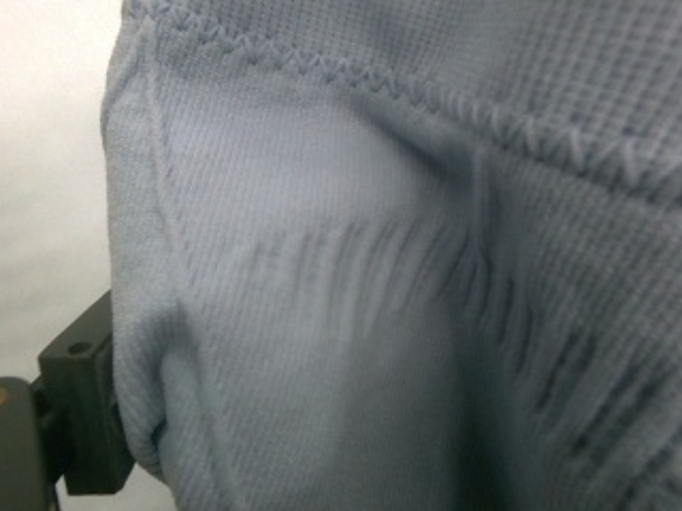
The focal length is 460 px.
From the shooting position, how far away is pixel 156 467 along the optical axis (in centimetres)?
7.1

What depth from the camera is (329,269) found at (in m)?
0.071

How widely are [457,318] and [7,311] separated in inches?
6.89

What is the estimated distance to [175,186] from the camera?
0.236ft

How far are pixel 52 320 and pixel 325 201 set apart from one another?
0.151 meters

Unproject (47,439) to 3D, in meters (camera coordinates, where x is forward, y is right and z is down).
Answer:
(0.064, -0.042, 0.027)

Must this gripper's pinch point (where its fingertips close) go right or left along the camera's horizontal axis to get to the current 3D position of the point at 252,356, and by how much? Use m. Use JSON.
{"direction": "left", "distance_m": 0.017}

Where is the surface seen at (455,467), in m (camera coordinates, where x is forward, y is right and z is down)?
(0.073, 0.018, 0.033)

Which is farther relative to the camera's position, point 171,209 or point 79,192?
point 79,192

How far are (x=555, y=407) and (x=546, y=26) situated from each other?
0.165 ft

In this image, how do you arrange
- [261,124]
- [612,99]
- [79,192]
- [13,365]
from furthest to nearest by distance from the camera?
[79,192], [13,365], [261,124], [612,99]

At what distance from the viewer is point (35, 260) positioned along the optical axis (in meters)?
0.181

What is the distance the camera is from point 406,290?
0.072 metres

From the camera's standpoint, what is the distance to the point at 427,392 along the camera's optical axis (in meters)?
0.072

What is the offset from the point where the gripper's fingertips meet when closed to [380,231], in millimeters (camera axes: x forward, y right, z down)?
(-41, 2, -11)

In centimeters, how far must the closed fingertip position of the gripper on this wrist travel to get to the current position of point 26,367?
13.3

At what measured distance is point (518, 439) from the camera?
2.70 inches

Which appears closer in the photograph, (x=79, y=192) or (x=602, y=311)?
(x=602, y=311)

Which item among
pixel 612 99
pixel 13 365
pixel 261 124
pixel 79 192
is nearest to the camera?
pixel 612 99

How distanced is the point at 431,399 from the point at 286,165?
0.044 meters

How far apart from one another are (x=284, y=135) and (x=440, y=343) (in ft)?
0.141

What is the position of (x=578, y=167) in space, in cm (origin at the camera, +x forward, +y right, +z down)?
(5.7, 2.9, -1.1)

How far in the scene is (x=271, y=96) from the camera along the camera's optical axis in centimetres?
8.1

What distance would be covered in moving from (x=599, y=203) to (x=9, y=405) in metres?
0.084

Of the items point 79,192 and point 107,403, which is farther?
point 79,192

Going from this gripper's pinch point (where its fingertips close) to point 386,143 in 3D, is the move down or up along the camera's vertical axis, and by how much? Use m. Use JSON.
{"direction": "up", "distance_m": 0.026}

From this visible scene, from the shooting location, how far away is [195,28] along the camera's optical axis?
0.076 metres
